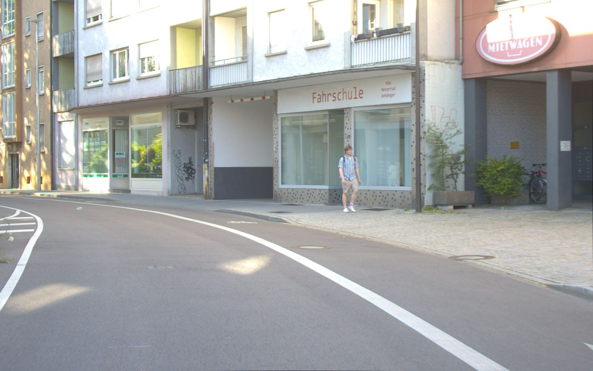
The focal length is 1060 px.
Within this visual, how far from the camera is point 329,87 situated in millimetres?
33022

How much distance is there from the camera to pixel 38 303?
11724mm

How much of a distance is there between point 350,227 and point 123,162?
2491cm

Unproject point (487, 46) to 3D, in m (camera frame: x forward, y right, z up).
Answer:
(28.62, 5.23, 3.63)

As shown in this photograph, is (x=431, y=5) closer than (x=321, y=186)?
Yes

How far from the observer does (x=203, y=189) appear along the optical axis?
1565 inches

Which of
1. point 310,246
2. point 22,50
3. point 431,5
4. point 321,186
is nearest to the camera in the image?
point 310,246

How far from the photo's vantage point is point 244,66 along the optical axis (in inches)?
1487

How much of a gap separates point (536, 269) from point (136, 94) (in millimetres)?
29931

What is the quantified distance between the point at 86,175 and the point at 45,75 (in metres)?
7.66

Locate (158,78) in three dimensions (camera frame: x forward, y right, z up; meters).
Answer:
(44.01, -5.65, 4.27)

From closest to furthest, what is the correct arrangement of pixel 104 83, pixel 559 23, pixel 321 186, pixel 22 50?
1. pixel 559 23
2. pixel 321 186
3. pixel 104 83
4. pixel 22 50

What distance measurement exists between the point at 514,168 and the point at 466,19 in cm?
440

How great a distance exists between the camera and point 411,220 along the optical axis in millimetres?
25585

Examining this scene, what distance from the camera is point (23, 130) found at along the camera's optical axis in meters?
59.4

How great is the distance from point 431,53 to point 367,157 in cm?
424

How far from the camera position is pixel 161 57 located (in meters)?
46.0

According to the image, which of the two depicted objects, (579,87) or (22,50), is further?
(22,50)

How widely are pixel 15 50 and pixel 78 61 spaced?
24.6 ft

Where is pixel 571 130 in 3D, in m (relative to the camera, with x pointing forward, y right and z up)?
(26.62, 6.97, 1.28)

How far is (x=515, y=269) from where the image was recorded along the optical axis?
53.8 ft

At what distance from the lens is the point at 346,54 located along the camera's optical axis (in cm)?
3227
